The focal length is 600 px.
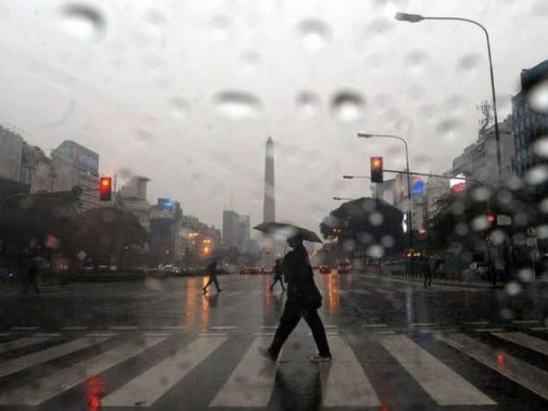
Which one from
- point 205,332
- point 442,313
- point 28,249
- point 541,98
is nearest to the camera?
point 205,332

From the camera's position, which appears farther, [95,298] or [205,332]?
[95,298]

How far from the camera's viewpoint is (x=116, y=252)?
7732cm

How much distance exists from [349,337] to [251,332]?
195 cm

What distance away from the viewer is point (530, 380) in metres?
6.33

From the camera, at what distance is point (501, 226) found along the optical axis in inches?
1225

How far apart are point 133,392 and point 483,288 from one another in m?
25.2

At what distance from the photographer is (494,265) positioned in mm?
30838

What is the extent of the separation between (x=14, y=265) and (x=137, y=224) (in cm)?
2168

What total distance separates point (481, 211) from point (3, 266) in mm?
43419

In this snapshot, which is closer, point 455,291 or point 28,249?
point 455,291

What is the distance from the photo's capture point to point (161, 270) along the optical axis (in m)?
65.5

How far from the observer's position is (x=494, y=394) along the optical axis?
579 cm

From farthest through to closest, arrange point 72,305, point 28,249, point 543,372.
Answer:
point 28,249, point 72,305, point 543,372

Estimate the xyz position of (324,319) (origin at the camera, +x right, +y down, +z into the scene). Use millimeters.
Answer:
(1164, 2645, 13791)

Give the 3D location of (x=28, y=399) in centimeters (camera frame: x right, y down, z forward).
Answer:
(-238, 188, 598)

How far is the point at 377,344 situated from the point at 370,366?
6.88 ft

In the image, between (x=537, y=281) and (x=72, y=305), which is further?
(x=537, y=281)

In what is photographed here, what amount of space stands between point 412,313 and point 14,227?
4202 centimetres

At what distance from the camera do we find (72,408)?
561 cm

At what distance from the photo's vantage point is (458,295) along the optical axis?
906 inches

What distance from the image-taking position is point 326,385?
250 inches

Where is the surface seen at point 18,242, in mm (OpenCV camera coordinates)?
(-21125, 3030, 50998)
